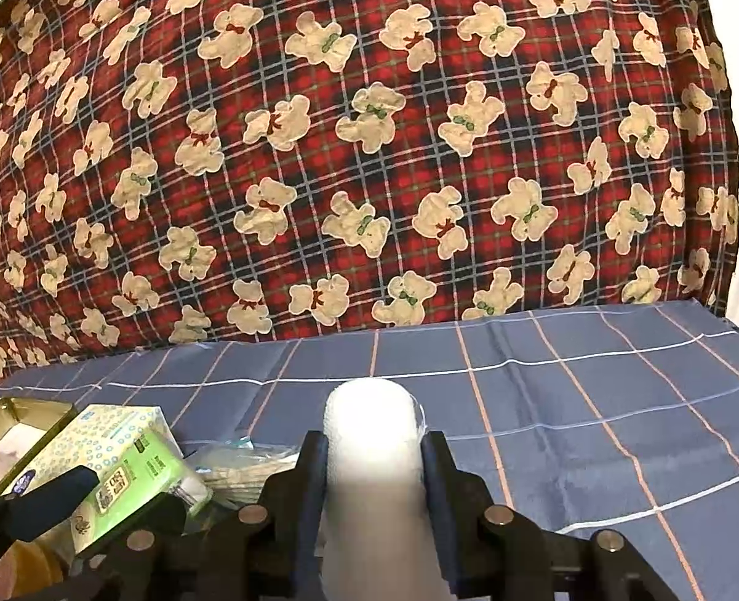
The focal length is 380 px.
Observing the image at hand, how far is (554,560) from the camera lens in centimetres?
5.9

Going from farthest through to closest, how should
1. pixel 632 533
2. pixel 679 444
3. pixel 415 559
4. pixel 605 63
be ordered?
pixel 605 63 → pixel 679 444 → pixel 632 533 → pixel 415 559

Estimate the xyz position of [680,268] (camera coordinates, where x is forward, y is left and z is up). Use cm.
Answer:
(38.6, -42.2, 5.8)

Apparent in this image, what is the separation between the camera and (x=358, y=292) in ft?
1.419

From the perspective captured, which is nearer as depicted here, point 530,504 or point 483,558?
point 483,558

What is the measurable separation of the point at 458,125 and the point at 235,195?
0.246 m

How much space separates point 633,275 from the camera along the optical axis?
15.58 inches

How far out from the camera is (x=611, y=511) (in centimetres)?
15.3

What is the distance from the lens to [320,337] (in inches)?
16.86

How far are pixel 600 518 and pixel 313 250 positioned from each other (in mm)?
365

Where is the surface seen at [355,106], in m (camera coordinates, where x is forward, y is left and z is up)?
(0.351, 0.014, 0.199)

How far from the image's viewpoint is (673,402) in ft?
0.731

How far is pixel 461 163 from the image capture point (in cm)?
37.6

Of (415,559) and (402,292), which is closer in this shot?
(415,559)

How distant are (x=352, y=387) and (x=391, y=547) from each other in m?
0.054

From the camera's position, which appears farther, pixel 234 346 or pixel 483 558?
pixel 234 346

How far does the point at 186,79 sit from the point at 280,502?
1.383 feet

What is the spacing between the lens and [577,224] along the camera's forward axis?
38.1cm

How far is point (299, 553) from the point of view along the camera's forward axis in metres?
0.064

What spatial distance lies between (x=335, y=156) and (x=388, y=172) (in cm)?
5.8

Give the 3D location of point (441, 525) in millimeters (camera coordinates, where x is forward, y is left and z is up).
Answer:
(76, -17, -52)

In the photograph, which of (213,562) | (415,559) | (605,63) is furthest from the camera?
(605,63)

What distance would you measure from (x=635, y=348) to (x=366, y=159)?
0.335 meters
